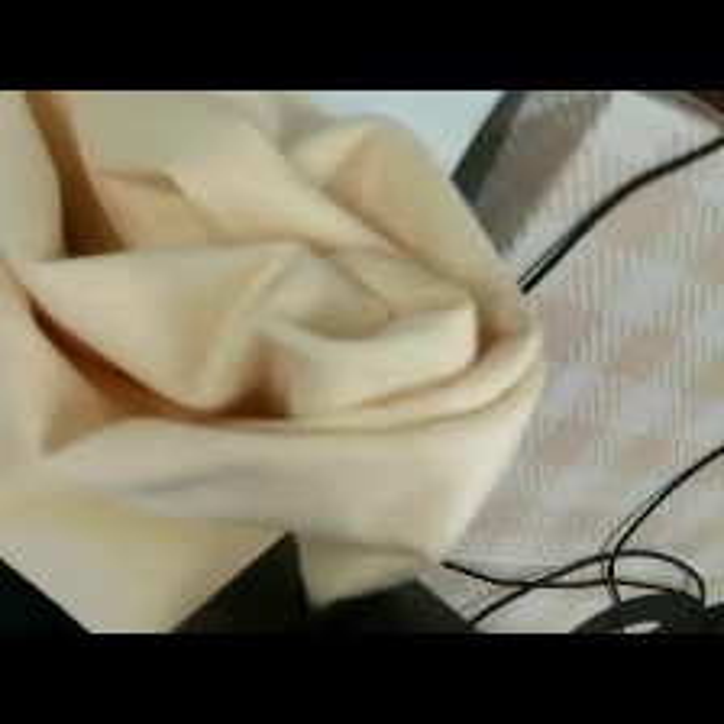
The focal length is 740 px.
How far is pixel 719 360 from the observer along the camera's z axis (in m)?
0.43

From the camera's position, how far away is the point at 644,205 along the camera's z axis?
34.4 centimetres

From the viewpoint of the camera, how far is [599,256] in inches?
13.96

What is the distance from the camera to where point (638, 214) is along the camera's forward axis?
13.61 inches

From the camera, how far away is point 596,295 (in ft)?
1.21

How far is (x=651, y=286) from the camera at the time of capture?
377 millimetres

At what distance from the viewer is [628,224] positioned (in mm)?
348

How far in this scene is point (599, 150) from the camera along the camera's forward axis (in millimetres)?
316

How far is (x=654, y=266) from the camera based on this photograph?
0.37 meters
